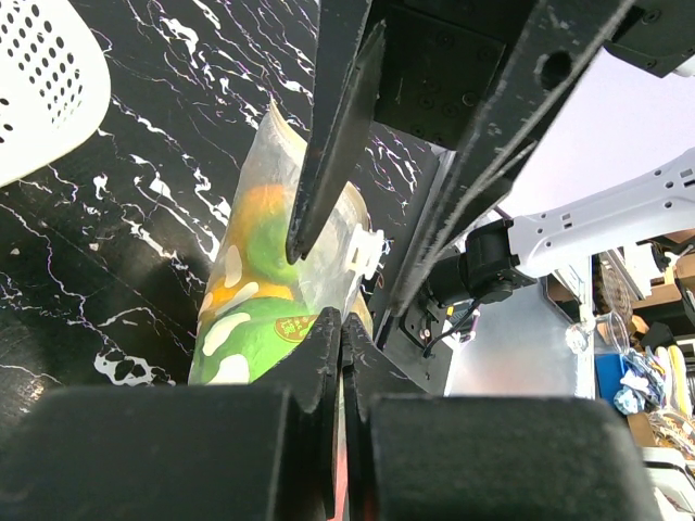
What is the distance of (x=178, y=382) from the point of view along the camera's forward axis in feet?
1.112

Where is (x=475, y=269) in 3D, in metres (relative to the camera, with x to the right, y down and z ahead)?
(0.153, 0.006, 0.513)

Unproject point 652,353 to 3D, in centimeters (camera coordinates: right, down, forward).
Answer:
(220.6, 64.7, 304.9)

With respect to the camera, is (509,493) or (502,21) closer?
(509,493)

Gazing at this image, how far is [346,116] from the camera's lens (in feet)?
0.423

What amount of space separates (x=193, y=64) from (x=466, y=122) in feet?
1.252

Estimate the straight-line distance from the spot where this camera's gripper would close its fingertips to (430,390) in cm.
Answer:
42.4

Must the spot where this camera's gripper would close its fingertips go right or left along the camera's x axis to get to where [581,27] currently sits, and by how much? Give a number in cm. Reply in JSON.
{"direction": "right", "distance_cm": 5.9}

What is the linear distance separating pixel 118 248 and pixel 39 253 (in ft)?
0.174

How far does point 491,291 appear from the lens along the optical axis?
1.653 ft

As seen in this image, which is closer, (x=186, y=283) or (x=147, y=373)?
(x=147, y=373)

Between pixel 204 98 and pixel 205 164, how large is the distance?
0.078 m

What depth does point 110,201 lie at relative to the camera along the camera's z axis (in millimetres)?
344

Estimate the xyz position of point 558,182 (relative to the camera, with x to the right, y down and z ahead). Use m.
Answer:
(0.396, -0.154, 0.795)

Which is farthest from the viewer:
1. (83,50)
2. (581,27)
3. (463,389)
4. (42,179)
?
(463,389)

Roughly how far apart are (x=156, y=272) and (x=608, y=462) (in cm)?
36.9

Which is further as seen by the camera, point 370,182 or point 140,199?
point 370,182

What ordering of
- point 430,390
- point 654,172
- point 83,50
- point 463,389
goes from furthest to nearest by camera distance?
1. point 463,389
2. point 430,390
3. point 654,172
4. point 83,50

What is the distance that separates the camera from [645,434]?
2511mm

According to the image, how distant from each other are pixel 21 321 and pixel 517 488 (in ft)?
1.127

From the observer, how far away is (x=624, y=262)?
133.2 cm

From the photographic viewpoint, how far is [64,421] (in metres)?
0.033

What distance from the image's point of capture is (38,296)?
0.292 metres

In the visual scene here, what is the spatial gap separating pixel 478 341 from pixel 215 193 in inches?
17.58

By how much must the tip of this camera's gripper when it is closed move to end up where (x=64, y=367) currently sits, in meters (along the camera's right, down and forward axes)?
(-0.196, 0.052, 0.141)

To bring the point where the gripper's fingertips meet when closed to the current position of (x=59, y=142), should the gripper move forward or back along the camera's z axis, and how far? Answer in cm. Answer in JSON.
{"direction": "forward", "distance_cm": 9.9}

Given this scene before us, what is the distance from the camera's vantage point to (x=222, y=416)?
0.109 ft
